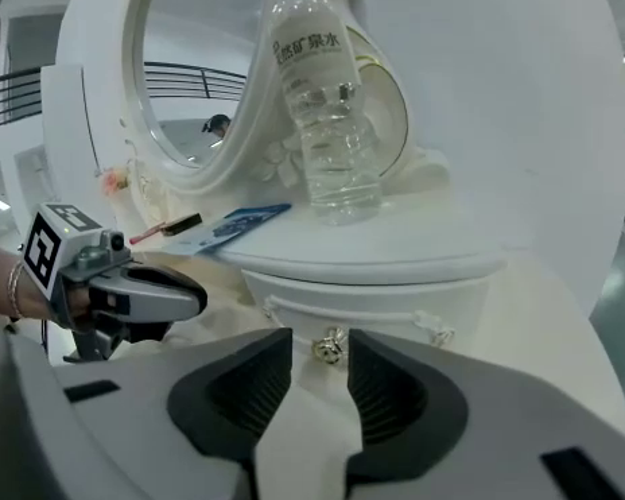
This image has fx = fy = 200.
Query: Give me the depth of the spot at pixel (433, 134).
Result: Close to 18.2 cm.
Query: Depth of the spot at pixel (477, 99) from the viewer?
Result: 14.1 cm.
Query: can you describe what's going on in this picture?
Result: a gripper is pointed at a small knob on the front of a white vanity table with a mirror. a clear plastic bottle and a few small items sit on top, and someone's hand is holding another gripper device on the left.
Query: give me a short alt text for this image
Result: a gripper's view of a white vanity with a mirror, a bottle on top and a drawer in front.
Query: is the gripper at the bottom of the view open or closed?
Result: it's open, with a gap between the two dark fingers.
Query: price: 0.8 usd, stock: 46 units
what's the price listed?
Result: 0.8 usd
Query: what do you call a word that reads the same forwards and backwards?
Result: it's called a palindrome, like 'level'.
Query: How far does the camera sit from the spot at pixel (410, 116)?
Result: Estimated at 15.8 cm.
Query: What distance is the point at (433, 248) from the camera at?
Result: Estimated at 9.7 cm.
